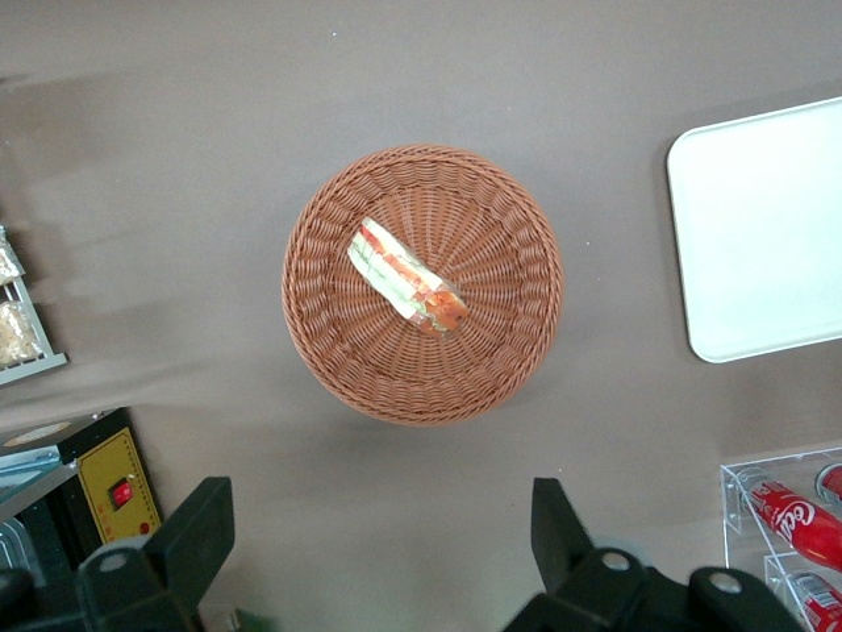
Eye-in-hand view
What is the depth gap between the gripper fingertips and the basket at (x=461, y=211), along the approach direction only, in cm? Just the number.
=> 41.8
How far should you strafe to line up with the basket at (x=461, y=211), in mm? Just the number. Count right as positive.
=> 54
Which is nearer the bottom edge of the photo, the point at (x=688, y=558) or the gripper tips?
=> the point at (x=688, y=558)
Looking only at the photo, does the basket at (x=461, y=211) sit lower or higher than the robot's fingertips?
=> higher
